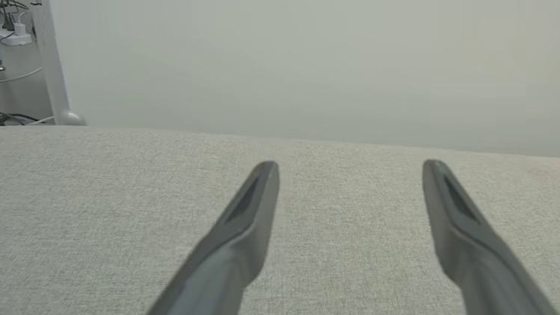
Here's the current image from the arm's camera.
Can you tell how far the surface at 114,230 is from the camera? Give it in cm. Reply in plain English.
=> Seen from the camera, the surface at 114,230 lies at a depth of 28.6 cm.
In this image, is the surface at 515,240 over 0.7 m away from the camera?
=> No
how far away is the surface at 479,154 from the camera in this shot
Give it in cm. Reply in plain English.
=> The surface at 479,154 is at a depth of 46.2 cm.
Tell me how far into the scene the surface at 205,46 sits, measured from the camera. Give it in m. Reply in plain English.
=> The depth of the surface at 205,46 is 0.620 m.
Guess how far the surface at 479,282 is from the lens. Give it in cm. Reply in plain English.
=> From the lens, the surface at 479,282 is about 6.7 cm away.
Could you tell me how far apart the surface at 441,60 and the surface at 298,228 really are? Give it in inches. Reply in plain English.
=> Measured point to point, the surface at 441,60 and the surface at 298,228 are 18.7 in apart.
